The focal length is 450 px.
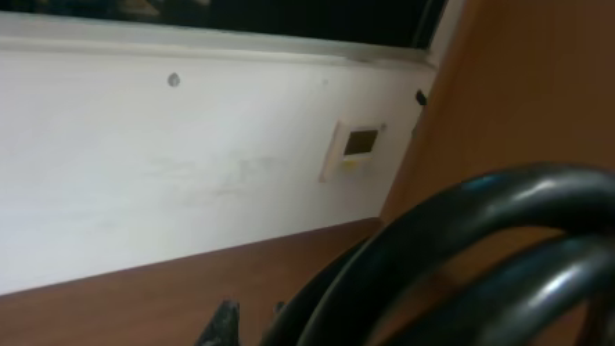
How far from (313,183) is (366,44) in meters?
0.285

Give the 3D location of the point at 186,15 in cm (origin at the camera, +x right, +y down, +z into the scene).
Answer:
(-17.3, -22.4, 62.2)

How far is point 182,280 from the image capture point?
74.3 cm

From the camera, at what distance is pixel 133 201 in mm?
665

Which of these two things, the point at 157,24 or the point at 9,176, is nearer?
the point at 9,176

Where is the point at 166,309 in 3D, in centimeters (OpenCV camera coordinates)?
(-21.9, 21.2, 68.1)

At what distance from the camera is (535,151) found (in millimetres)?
841

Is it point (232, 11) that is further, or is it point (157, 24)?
point (232, 11)

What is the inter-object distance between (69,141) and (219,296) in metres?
0.346

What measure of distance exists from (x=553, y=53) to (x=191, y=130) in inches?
24.60

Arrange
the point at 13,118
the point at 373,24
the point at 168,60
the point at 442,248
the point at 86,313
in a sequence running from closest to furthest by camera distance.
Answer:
the point at 442,248 < the point at 13,118 < the point at 168,60 < the point at 86,313 < the point at 373,24

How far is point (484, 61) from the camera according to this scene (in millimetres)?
900

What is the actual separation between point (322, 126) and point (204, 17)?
29.6 cm

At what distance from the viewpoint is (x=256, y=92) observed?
27.68 inches

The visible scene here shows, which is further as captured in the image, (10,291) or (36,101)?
(10,291)

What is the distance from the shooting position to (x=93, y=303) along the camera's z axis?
64.6 cm

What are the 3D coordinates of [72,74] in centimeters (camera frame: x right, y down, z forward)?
(-28.6, -12.1, 51.8)

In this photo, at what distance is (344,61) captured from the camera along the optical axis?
789 mm

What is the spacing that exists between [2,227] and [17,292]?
12.2 centimetres

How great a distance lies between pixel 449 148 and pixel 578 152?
0.239 m

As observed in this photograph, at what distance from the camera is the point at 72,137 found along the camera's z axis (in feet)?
1.829

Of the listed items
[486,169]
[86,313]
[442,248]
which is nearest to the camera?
[442,248]

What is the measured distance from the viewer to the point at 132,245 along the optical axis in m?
0.707
